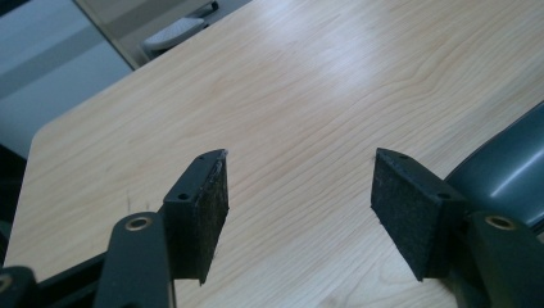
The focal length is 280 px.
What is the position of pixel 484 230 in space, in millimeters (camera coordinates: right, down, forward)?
(47, 17, 61)

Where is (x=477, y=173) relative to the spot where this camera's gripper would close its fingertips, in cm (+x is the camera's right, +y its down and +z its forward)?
(9.2, 0.2, 2.3)

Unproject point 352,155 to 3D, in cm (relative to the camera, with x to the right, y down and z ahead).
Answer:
(6.8, 0.2, 23.7)

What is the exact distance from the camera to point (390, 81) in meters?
0.273

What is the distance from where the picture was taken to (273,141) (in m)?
0.276

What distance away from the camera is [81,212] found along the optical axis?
1.003ft

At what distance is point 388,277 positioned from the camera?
0.576 feet

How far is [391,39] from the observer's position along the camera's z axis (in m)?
0.310

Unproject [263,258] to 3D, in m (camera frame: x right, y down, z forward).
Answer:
(-0.007, 0.079, 0.209)

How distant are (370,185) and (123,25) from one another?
140.9 cm

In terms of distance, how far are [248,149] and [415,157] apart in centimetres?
15.0

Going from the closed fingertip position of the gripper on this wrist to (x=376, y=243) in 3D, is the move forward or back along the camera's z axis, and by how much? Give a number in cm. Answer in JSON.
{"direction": "forward", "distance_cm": 7.7}

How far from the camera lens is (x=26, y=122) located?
1.214 meters

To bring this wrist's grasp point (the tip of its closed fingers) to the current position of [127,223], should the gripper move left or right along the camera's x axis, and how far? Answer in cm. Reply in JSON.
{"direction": "left", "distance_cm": 4.5}

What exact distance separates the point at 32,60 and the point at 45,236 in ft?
3.839

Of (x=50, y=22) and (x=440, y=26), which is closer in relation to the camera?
(x=440, y=26)

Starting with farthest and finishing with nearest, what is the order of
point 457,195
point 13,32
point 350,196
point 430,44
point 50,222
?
point 13,32
point 50,222
point 430,44
point 350,196
point 457,195

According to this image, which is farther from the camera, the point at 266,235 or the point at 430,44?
the point at 430,44

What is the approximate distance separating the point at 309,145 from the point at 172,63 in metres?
0.303

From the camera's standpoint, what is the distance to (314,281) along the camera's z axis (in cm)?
18.8

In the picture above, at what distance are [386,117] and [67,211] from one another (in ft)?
1.168

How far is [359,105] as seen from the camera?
0.268 meters

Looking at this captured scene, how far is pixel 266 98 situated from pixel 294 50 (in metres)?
0.086

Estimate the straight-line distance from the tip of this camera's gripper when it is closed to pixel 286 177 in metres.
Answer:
0.133

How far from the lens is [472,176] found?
0.445 feet

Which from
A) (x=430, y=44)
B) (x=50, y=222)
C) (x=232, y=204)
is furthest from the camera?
(x=50, y=222)

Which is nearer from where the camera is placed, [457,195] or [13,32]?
[457,195]
